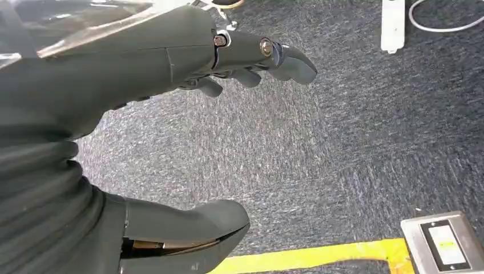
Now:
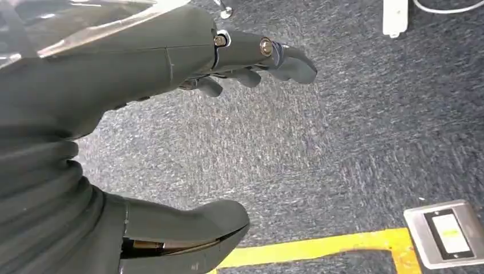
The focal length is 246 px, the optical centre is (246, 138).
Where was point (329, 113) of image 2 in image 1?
[328, 124]
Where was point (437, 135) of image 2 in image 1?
[433, 147]
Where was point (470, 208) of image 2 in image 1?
[465, 219]
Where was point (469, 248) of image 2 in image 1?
[465, 260]
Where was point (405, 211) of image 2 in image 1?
[402, 221]
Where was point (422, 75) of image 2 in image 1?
[419, 89]
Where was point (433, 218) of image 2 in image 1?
[429, 229]
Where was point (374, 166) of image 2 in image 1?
[372, 177]
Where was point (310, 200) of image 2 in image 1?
[309, 208]
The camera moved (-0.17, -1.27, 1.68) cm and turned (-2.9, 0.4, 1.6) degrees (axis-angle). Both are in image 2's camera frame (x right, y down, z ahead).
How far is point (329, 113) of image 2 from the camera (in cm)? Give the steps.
Match in image 1: (328, 124)
Lens distortion: small
Corrected for the turn = (328, 124) rotated by (2.9, -0.4, -1.6) degrees = (326, 109)
Shift in y = 109 - 113 = -4 px, too small to triangulate
Depth: about 65.9 cm
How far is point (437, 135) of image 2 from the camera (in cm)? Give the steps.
Match in image 1: (433, 147)
Lens distortion: small
Corrected for the turn = (433, 147) rotated by (2.9, -0.4, -1.6) degrees = (430, 129)
Shift in x = 430 - 437 = -7 px, too small to triangulate
Depth: about 54.1 cm
